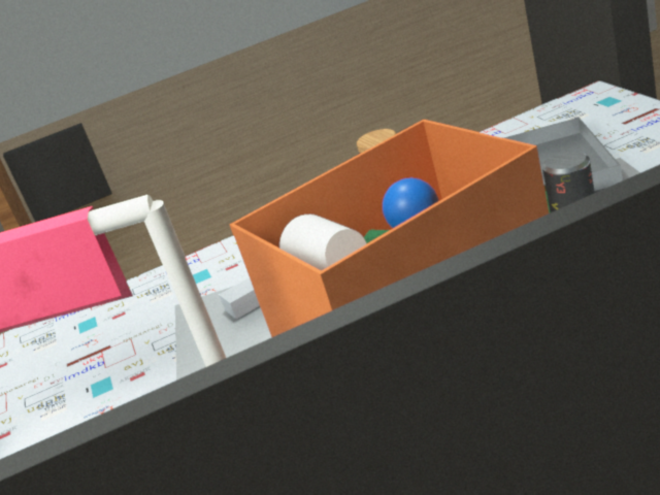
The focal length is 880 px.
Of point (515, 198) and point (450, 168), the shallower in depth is point (515, 198).
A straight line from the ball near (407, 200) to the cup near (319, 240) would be 0.121 m long.
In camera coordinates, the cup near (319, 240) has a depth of 0.959 m.
